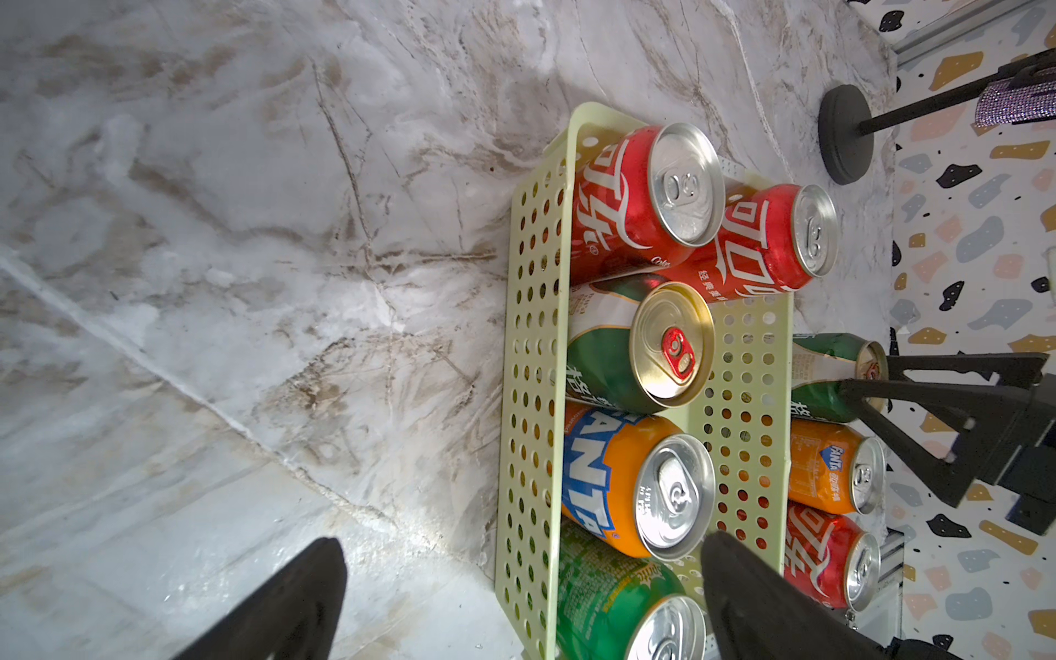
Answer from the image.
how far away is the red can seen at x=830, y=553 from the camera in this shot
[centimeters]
around 26.9 cm
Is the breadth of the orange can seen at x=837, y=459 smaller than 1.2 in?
no
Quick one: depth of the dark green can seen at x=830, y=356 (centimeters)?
around 27.3 cm
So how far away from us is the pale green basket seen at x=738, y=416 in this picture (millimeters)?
around 300 mm
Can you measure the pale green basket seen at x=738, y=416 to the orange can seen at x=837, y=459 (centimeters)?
around 6.6 cm
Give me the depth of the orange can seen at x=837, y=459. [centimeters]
around 26.8 cm
